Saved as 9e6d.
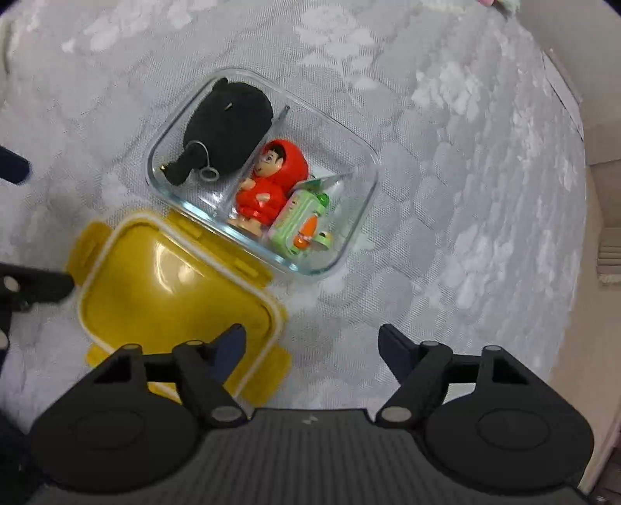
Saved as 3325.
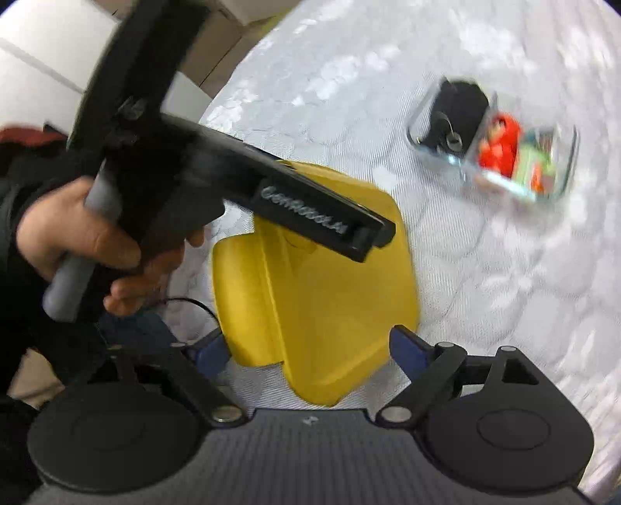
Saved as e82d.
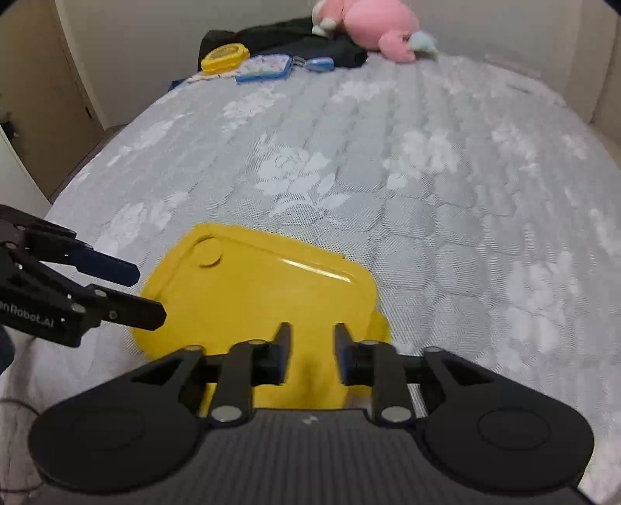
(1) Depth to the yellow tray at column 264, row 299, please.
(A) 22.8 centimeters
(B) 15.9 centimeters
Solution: A
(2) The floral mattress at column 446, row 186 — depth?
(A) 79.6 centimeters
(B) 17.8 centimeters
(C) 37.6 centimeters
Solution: C
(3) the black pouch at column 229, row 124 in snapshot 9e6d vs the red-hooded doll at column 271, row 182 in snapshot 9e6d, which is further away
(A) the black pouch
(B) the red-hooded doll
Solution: B
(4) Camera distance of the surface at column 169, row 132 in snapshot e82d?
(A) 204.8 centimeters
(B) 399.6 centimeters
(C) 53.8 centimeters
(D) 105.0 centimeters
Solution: C
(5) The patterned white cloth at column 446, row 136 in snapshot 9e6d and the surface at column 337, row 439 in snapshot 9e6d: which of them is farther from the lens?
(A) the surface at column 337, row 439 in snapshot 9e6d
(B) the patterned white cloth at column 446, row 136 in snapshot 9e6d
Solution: B
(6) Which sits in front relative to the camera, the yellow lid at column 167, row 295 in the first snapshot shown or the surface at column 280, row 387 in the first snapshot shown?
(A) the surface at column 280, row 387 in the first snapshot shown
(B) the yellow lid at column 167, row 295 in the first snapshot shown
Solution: B
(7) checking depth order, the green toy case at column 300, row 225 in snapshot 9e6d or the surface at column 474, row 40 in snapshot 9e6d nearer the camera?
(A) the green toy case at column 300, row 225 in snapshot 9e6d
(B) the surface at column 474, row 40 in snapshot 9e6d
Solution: A
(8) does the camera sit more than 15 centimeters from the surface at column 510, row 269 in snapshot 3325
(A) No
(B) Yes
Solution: B
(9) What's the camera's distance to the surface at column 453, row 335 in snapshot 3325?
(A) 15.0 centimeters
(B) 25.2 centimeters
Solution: B
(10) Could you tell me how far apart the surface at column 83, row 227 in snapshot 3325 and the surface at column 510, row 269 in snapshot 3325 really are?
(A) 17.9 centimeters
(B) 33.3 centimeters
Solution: B
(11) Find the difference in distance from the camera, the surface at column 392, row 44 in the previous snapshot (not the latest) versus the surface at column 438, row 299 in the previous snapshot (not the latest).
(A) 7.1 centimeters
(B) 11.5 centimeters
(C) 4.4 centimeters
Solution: B
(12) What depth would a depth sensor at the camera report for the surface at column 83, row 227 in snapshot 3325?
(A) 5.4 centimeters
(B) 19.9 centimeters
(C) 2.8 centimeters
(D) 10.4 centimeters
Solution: D
